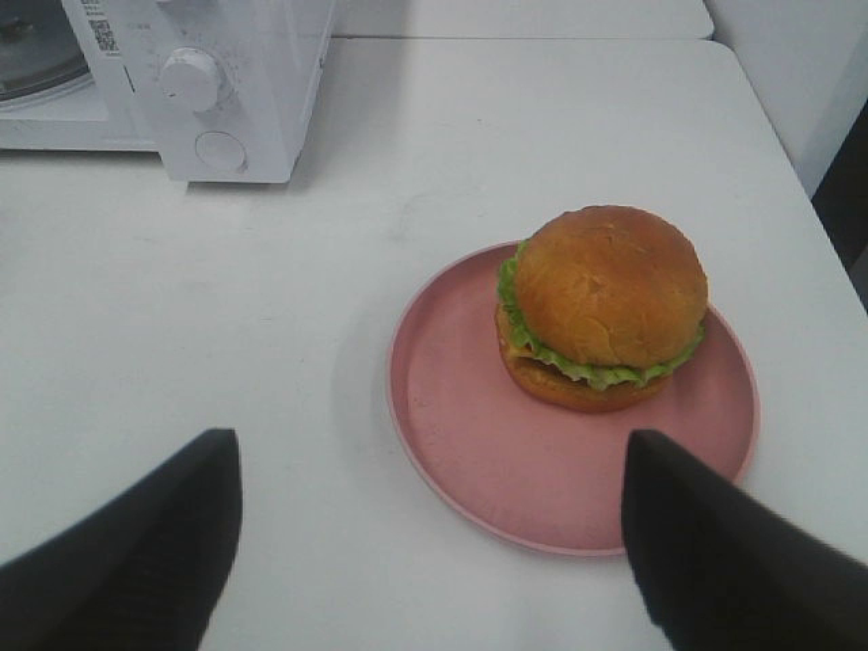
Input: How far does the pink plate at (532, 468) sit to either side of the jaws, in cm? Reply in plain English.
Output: 5.8 cm right, roughly.
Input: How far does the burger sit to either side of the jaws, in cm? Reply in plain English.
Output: 8.9 cm right, roughly.
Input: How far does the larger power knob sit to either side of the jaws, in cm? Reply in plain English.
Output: 14.5 cm left, roughly.
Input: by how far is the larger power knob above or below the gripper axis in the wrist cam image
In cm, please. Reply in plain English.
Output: Shift 4.7 cm up to line up.
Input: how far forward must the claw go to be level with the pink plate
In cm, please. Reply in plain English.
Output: Looks like 21.3 cm.
